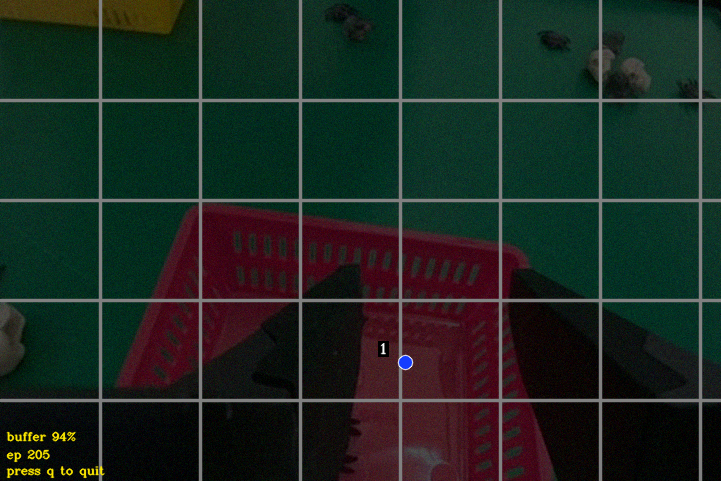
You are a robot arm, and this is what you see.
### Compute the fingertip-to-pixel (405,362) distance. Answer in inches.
approximately 6.0 inches

